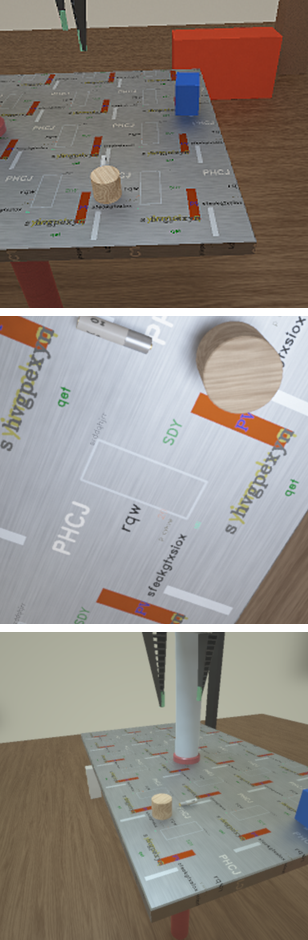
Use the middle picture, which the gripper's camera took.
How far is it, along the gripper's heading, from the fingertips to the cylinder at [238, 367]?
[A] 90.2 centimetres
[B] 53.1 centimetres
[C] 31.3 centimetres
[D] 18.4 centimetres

D

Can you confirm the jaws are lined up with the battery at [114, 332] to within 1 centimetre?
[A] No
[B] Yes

A

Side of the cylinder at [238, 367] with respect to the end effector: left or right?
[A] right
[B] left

A

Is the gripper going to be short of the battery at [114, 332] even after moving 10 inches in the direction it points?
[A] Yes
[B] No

B

